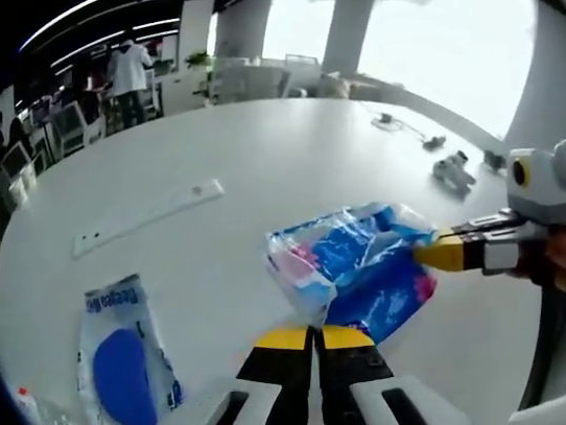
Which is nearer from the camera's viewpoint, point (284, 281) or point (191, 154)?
point (284, 281)

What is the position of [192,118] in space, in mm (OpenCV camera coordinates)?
(-320, -329, 681)

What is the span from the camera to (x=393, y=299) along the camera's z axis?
5.48 inches

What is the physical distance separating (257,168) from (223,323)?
301mm

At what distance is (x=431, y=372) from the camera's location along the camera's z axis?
0.15 meters

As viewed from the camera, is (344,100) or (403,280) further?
(344,100)

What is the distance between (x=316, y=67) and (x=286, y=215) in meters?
2.14

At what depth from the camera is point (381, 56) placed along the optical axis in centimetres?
177.0

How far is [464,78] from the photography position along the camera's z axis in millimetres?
1184

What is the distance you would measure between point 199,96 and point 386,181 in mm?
2930

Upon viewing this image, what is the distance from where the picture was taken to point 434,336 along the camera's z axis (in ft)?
0.61

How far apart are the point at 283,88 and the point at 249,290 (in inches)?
52.87

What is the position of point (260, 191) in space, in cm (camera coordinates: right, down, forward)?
(-3.8, -3.5, 37.2)

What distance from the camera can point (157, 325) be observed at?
0.19m

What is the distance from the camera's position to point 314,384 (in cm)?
15.6

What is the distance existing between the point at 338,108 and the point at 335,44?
6.820ft

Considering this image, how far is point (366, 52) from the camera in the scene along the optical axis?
189.1 centimetres

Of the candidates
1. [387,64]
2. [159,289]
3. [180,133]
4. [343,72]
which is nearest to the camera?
[159,289]

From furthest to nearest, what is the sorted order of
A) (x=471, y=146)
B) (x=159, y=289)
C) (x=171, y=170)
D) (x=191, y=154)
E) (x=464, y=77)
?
(x=464, y=77) > (x=471, y=146) > (x=191, y=154) > (x=171, y=170) > (x=159, y=289)

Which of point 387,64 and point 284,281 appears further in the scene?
point 387,64

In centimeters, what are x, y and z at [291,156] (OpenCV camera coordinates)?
(1.8, -12.5, 48.2)

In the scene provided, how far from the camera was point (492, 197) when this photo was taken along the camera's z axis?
1.606 feet

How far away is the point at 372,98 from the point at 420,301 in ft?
7.28
